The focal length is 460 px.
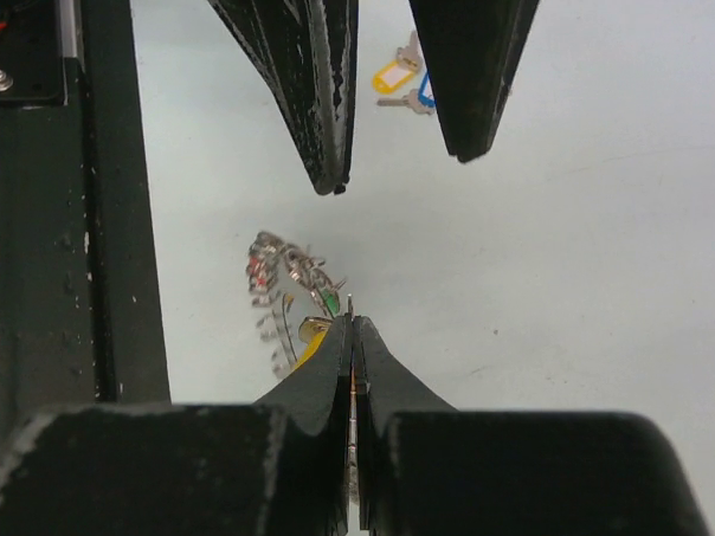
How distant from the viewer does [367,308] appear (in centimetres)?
35.3

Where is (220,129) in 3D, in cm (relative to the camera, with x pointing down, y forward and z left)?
(-11.1, 37.0, 10.9)

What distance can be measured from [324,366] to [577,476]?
0.072 meters

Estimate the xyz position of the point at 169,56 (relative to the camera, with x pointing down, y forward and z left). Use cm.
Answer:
(-17.5, 38.0, 15.5)

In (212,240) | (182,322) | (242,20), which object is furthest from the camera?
(212,240)

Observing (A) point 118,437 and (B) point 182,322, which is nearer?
(A) point 118,437

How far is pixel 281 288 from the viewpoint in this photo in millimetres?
342

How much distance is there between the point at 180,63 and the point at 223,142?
8.0 centimetres

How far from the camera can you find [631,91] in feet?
1.640

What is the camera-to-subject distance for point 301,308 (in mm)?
341

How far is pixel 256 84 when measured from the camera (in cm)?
39.0

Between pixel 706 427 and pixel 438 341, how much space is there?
255mm

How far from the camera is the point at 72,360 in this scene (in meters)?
0.295

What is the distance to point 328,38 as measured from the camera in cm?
9.2

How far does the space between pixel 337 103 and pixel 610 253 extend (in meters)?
0.404

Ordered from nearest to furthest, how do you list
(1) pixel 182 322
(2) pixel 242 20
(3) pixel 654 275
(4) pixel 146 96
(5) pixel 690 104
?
1. (2) pixel 242 20
2. (1) pixel 182 322
3. (4) pixel 146 96
4. (3) pixel 654 275
5. (5) pixel 690 104

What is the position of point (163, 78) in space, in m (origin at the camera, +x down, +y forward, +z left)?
(-0.153, 0.373, 0.157)

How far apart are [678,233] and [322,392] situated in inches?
19.50

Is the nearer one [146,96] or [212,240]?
[212,240]

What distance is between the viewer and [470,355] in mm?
362

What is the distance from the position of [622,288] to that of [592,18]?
1.042ft

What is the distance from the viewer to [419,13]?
0.123 metres

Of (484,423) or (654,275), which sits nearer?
(484,423)
